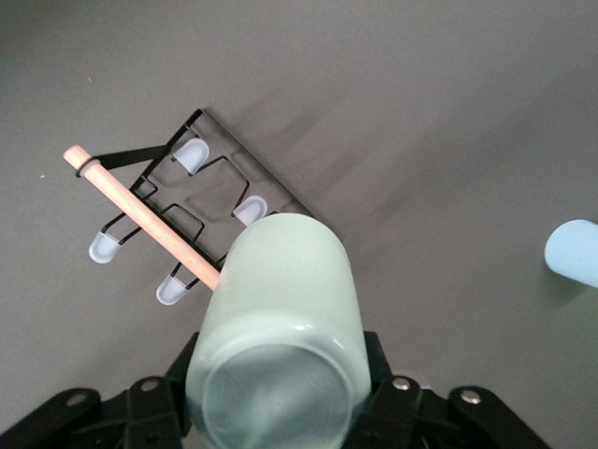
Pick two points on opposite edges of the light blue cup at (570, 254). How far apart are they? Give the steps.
Actual size ~ 7.3 cm
Edges: (570, 221), (570, 278)
Size in the image = 278 - 221 = 57 px
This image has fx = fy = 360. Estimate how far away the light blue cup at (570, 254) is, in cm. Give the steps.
Distance = focal length * actual size / size in the image = 360 * 7.3 / 57 = 46.1 cm
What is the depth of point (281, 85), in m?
0.404
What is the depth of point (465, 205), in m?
0.448
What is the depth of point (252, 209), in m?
0.285
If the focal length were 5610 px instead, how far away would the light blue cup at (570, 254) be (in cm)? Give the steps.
Distance = focal length * actual size / size in the image = 5610 * 7.3 / 57 = 718.5 cm
